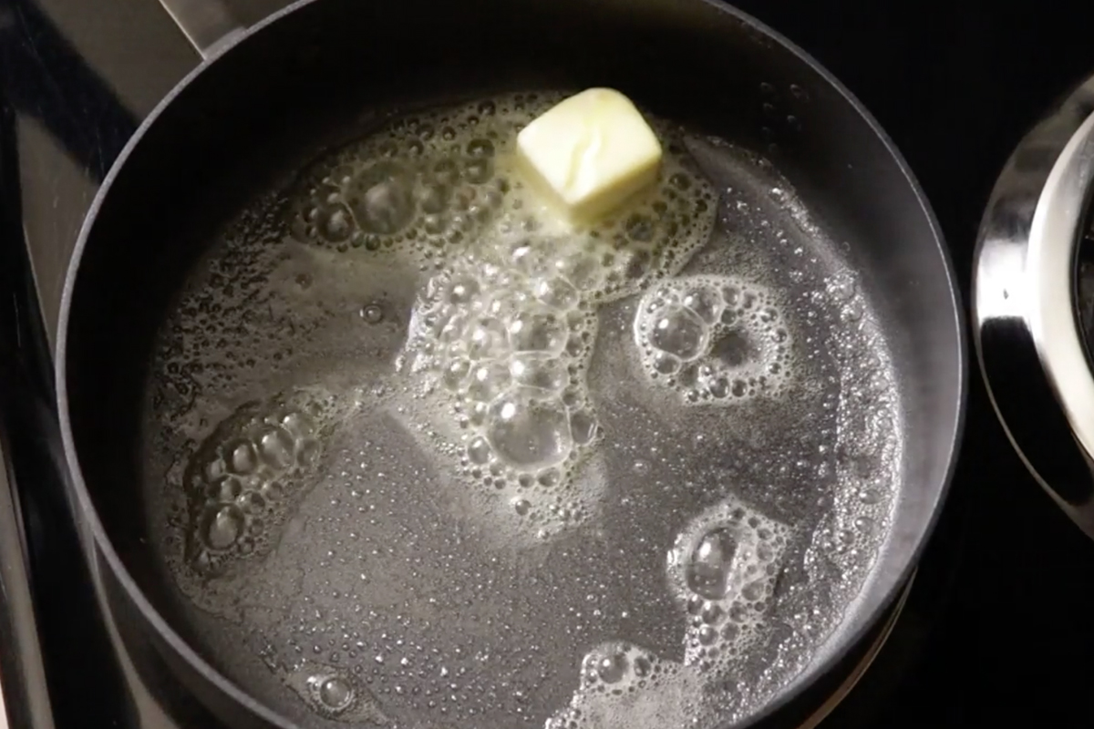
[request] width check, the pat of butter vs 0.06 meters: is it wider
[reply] Nope.
